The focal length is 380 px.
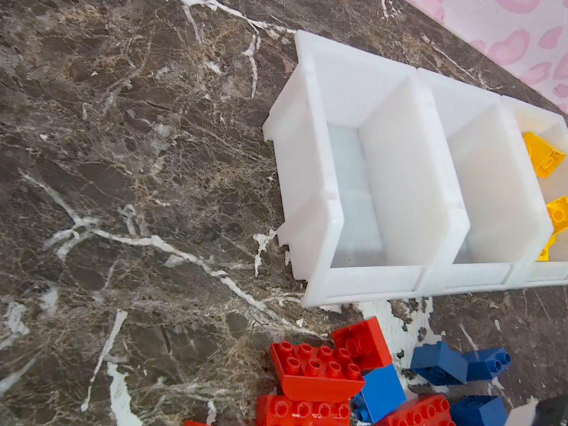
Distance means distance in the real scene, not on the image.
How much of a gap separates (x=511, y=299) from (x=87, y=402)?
419 millimetres

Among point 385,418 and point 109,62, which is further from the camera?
point 109,62

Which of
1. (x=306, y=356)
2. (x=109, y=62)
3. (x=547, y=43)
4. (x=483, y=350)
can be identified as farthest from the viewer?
(x=547, y=43)

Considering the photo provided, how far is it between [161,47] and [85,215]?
15.1cm

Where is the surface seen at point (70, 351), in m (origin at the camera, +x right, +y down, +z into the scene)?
(-0.122, 0.075, 0.213)

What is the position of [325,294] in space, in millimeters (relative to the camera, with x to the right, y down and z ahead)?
(29, 54, 259)

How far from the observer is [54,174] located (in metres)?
0.249

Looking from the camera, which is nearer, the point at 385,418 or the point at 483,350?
the point at 385,418

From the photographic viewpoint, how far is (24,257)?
0.732 feet

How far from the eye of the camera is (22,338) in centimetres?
20.7

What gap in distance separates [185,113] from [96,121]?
2.53 inches

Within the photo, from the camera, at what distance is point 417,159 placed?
316 millimetres

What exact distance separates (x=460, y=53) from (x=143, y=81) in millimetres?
461

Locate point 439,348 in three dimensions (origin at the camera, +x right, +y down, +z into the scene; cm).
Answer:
(12.9, 10.5, 29.7)

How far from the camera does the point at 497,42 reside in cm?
60.7

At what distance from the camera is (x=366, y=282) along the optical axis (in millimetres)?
275

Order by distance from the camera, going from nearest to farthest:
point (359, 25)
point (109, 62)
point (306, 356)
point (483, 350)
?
point (306, 356), point (109, 62), point (483, 350), point (359, 25)

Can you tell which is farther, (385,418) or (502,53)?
(502,53)

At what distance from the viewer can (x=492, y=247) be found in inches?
14.84

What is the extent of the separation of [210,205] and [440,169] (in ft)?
0.599

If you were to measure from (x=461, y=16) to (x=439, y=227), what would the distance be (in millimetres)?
437

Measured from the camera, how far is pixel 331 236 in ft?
0.781

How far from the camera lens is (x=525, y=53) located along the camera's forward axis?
62.0 centimetres
